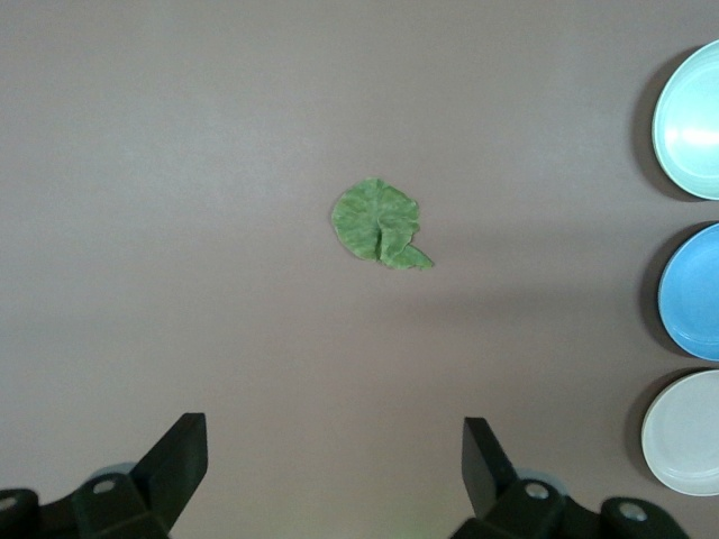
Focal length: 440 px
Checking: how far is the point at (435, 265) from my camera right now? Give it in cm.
60.1
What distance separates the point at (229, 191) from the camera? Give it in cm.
58.3
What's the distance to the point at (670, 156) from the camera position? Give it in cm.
56.4
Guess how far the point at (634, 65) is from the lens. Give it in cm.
55.7
